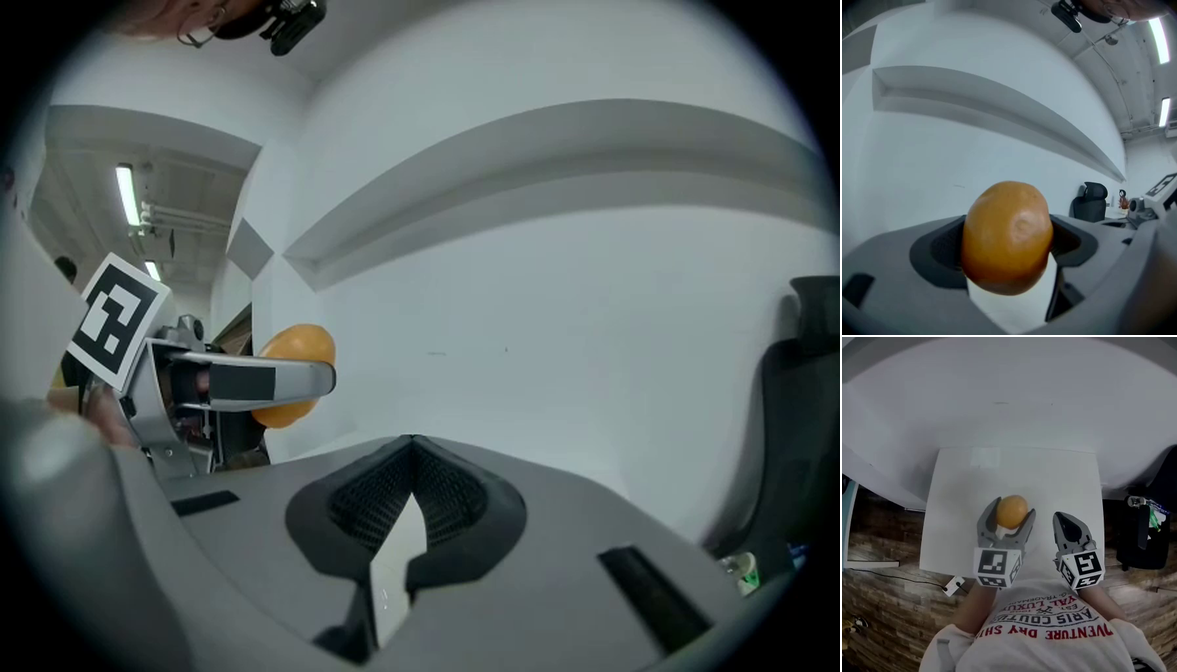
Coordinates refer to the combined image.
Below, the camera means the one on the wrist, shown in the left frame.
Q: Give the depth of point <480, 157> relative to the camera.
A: Around 0.342 m
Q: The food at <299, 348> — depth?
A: Around 0.131 m
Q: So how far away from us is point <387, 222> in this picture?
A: Around 0.576 m
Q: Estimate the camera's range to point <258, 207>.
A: Around 0.593 m
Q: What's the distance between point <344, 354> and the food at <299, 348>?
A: Around 0.605 m
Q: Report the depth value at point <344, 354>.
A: Around 0.703 m
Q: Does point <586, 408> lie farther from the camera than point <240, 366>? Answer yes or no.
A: Yes
